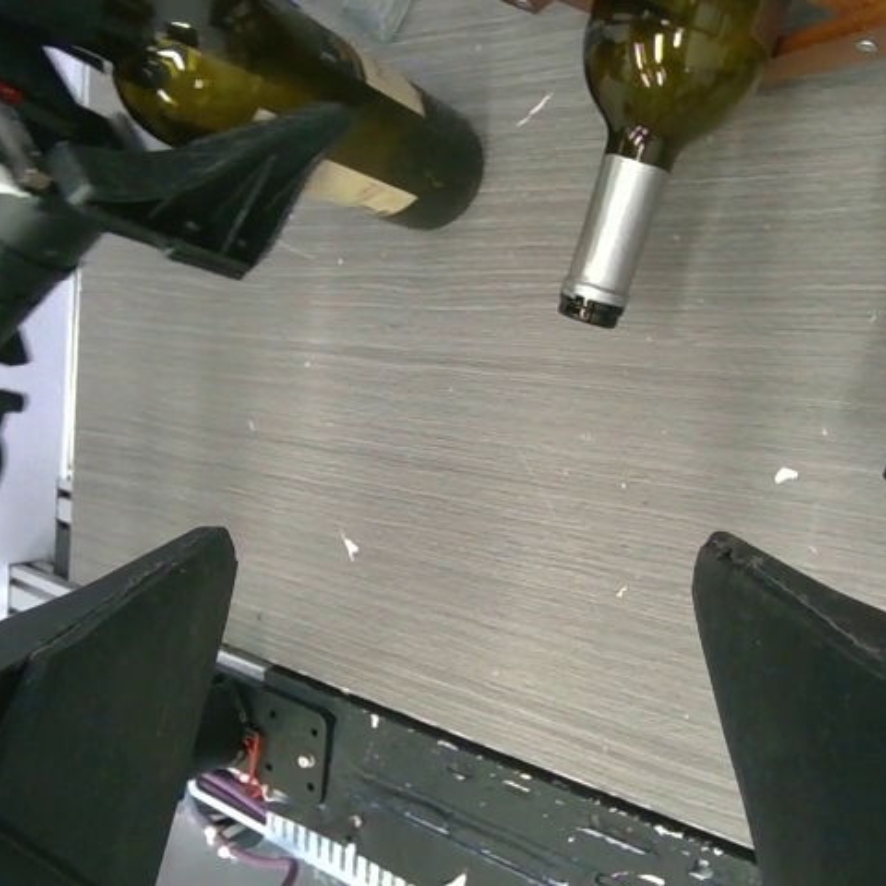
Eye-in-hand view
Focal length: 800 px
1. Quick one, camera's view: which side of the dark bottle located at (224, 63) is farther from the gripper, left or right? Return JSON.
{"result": "left"}
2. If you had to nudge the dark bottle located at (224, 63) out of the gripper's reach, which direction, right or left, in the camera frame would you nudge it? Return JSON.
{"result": "left"}
